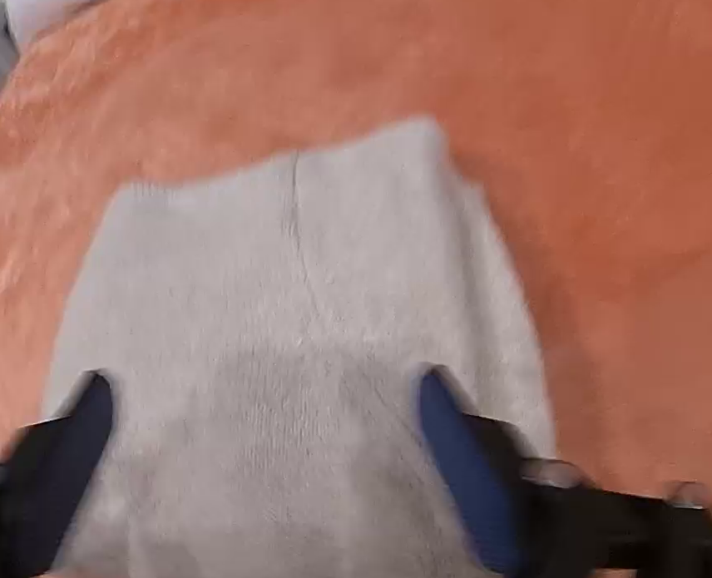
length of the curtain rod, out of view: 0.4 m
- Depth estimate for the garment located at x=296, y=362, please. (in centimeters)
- roughly 20.8 centimetres
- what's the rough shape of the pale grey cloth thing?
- roughly a trapezoid, narrower at the top
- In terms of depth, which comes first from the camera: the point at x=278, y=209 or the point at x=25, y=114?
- the point at x=278, y=209
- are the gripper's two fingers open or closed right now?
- the gripper's fingers are open, with a wide gap between them.
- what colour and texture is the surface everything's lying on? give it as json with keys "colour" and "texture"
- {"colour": "orange", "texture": "soft and fuzzy"}
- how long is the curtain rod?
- the curtain rod is 0.4 m long.
